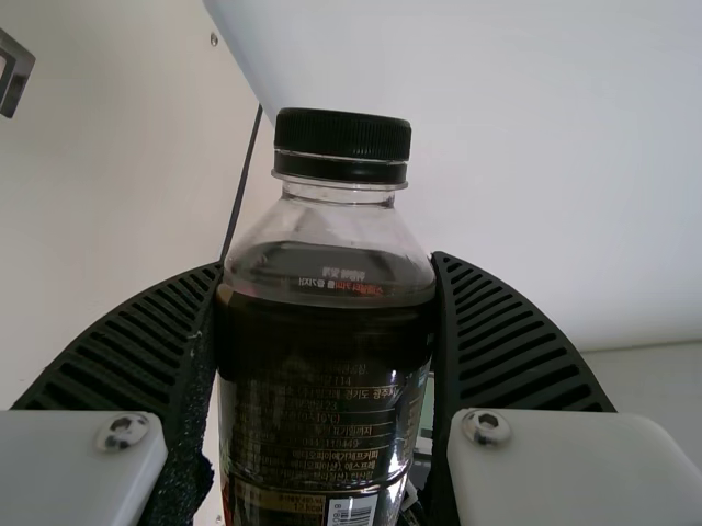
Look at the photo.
Pick the nearer of the surface at <45, 172> and the surface at <402, 368>.
surface at <402, 368>
Estimate the camera's range to the surface at <249, 164>. Report lengths in mm. Leave out the unit.
656
Work out which of the surface at <572, 216> and the surface at <374, 455> is closer to the camera.
surface at <374, 455>
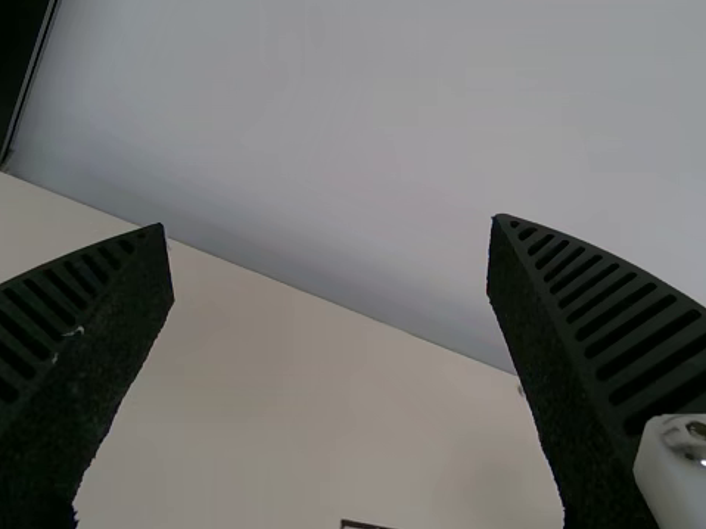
Pick the nearer of the surface at <161, 120> and the surface at <547, 373>.
surface at <547, 373>
Estimate the camera's range to the surface at <36, 476>. Report lengths in mm. Leave out the unit.
86
Work out which of the surface at <235, 177> and the surface at <302, 46> is closer to the camera.
surface at <302, 46>
